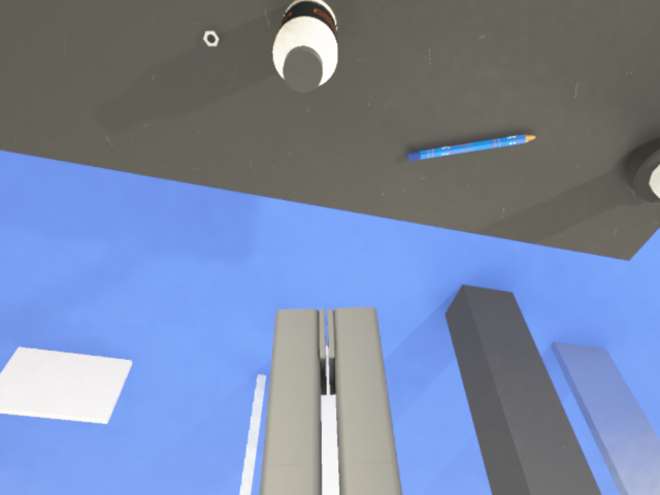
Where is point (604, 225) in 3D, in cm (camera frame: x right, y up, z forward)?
(36.5, 2.9, 56.3)

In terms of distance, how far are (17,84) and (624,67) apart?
0.626 metres

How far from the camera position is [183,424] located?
246.9 cm

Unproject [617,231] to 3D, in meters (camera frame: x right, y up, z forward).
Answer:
(0.386, 0.021, 0.570)

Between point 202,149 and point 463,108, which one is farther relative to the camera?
point 202,149

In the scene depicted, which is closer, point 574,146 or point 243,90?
point 243,90

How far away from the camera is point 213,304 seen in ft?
5.862

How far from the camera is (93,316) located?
72.32 inches

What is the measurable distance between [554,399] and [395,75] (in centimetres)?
131.5

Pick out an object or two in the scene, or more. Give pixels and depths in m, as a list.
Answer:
- nut (209,41): 0.412 m
- bottle (306,45): 0.315 m
- pencil (469,146): 0.479 m

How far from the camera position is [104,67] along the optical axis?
0.432 meters

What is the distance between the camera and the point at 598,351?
1.954 m

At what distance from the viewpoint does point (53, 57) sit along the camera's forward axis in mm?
426

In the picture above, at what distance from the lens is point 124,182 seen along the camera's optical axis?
1.393 metres

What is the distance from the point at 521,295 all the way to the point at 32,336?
216.0 centimetres

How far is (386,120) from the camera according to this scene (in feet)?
1.535

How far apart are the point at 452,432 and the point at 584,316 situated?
3.704 feet

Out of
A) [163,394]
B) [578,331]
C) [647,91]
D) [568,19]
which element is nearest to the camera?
[568,19]
